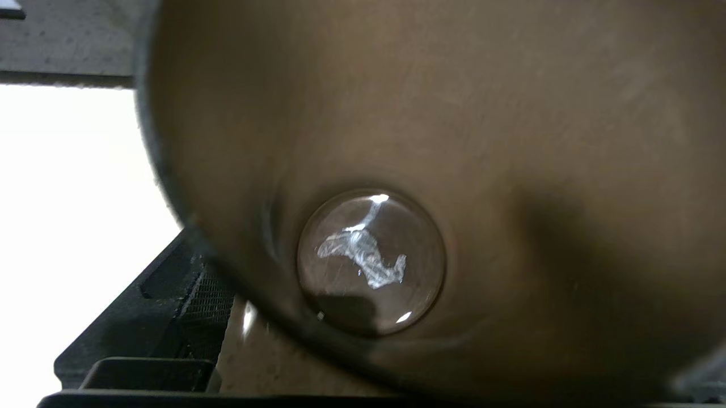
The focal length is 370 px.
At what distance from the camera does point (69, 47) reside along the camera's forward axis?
0.450ft

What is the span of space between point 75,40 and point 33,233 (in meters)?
0.07

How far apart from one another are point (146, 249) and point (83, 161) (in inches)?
1.87

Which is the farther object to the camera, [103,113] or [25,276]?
[103,113]

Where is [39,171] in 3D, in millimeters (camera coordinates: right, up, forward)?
(-128, 16, 144)

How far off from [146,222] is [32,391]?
2.52 inches

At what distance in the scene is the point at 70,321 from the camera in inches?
4.99

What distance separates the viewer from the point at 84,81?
0.16 m

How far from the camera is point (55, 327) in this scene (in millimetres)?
126

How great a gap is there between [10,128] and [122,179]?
52mm

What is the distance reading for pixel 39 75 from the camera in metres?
0.15

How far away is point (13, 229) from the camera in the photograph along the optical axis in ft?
0.45

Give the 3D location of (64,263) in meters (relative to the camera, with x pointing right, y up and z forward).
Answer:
(-0.109, -0.019, 0.133)

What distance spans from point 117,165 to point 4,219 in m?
0.04

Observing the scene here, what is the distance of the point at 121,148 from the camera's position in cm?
15.1

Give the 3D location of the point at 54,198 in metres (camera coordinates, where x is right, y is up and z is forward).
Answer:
(-0.120, 0.005, 0.141)

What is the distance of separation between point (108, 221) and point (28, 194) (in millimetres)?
33

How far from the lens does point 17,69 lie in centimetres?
14.9

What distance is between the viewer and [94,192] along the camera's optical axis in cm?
14.3
